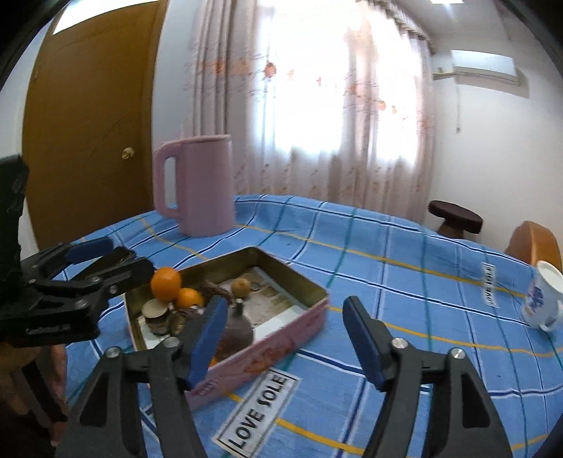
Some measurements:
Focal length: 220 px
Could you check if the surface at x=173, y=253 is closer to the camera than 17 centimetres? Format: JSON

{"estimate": false}

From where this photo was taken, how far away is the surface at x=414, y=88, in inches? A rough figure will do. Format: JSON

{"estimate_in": 54}

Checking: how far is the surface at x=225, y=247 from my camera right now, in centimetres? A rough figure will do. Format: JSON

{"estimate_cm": 40}

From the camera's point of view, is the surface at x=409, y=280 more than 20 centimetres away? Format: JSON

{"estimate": true}

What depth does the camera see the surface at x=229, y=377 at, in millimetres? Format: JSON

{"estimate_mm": 149}

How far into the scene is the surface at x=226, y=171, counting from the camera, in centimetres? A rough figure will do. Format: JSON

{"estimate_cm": 43}

